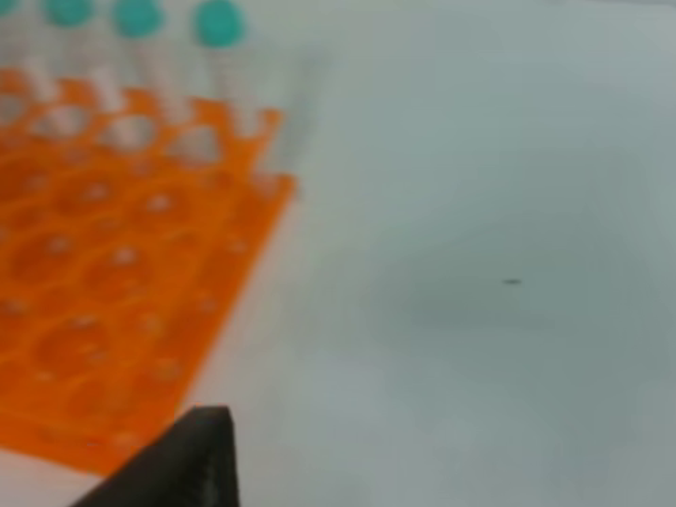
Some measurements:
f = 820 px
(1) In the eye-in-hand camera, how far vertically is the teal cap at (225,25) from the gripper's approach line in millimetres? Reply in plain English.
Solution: Shift 32 millimeters up to line up.
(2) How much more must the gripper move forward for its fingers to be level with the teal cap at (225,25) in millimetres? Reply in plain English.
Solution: Roughly 252 millimeters.
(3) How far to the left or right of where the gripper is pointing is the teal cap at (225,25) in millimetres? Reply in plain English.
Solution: 89 millimeters left or so.
